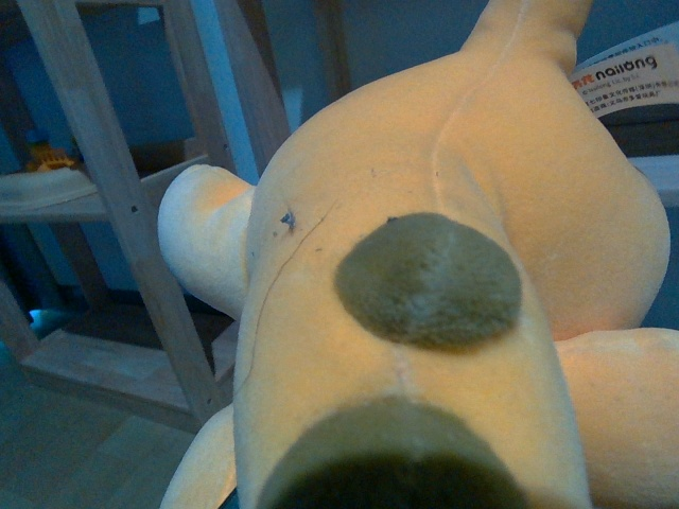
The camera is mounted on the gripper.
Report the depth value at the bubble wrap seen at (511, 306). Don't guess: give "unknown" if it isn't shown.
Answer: unknown
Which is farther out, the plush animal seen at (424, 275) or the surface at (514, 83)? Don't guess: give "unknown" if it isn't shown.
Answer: the surface at (514, 83)
